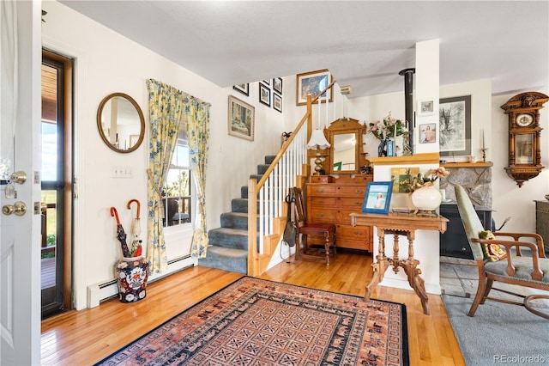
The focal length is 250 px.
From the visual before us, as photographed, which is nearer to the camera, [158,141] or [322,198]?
[158,141]

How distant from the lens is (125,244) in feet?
7.81

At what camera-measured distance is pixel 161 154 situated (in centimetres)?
278

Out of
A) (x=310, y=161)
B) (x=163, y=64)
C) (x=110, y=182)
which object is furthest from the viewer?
(x=310, y=161)

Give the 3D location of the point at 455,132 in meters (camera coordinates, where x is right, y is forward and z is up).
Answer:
(2.81, 3.92, 0.78)

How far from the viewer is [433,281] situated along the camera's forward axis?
255 centimetres

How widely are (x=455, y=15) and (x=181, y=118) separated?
9.52 feet

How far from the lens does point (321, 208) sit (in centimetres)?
401

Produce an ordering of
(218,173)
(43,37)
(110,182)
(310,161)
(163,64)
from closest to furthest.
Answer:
(43,37), (110,182), (163,64), (218,173), (310,161)

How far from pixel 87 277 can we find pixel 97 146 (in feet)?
3.81

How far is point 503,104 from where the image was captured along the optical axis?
13.5ft

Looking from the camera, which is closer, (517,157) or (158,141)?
(158,141)

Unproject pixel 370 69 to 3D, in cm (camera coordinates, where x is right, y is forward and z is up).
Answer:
(123, 326, 146)

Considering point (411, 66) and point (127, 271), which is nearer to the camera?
point (127, 271)

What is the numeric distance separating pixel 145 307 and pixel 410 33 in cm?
350

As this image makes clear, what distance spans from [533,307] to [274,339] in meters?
2.31

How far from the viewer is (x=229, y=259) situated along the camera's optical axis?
3.12 metres

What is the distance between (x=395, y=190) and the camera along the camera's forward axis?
272 cm

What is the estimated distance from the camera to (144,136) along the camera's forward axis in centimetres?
270

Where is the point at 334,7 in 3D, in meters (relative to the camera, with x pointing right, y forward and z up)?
(0.49, 2.03, 1.41)

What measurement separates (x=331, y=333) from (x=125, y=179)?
2.31m

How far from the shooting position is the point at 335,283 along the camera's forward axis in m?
2.79

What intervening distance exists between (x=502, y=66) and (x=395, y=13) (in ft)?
7.03
